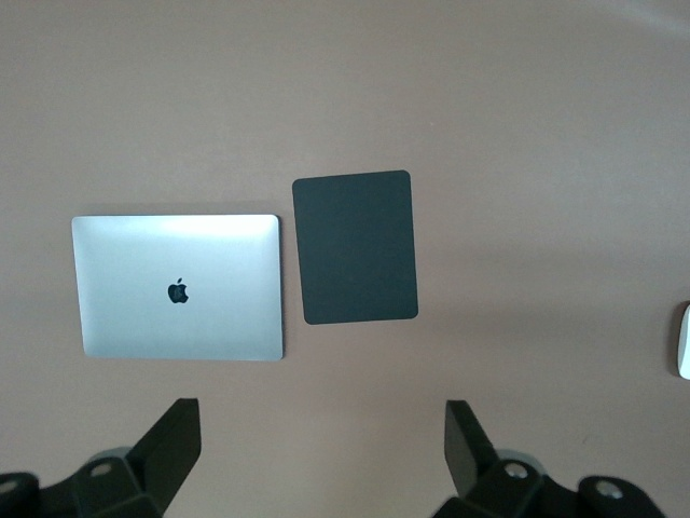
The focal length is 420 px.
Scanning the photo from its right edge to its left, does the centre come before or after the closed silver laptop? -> before
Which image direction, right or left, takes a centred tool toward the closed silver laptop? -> left
